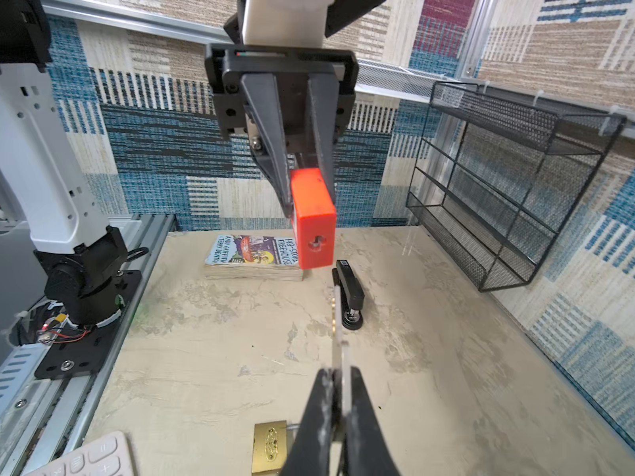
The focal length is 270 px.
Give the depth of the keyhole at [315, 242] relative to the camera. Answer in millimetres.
That's 147 millimetres.
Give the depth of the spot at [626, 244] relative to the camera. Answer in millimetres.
That's 383 millimetres.
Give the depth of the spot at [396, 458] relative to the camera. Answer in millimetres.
That's 336 millimetres.
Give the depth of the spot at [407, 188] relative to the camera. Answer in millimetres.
That's 841 millimetres.
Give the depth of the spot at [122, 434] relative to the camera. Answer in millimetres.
That's 331 millimetres.
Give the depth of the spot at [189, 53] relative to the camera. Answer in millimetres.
That's 567 millimetres.
